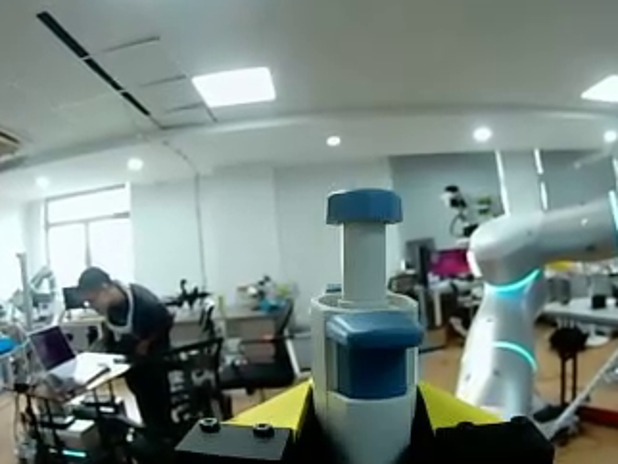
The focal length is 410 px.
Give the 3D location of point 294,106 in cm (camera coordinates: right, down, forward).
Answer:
(-15.4, -118.9, 374.8)

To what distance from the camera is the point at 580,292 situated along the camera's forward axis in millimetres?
3880

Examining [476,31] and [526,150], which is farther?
[526,150]

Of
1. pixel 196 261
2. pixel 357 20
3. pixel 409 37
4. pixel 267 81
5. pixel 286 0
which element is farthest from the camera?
pixel 196 261

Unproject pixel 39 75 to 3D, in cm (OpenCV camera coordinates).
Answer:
(-193.0, -107.5, 225.0)

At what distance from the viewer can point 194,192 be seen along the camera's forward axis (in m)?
5.378

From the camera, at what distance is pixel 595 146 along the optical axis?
528.6 centimetres

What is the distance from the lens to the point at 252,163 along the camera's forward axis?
5.292m

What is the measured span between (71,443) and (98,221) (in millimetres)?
3979

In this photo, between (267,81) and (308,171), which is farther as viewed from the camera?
(308,171)

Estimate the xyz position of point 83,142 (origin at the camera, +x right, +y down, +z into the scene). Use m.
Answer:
(-2.423, -0.933, 3.795)

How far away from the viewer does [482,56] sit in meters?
2.824

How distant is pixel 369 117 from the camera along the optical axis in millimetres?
3901

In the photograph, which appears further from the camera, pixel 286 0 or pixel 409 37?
pixel 409 37

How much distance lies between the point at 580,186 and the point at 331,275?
4.161 meters

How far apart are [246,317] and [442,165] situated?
349.5 cm

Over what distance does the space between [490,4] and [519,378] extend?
2.460 metres

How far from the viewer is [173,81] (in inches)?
112.50

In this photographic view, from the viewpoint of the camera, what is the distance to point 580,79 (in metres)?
3.082

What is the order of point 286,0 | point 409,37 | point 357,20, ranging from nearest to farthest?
1. point 286,0
2. point 357,20
3. point 409,37

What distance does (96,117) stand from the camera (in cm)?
323.1

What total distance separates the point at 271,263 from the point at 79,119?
2.988 m

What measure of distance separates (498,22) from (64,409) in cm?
403.8
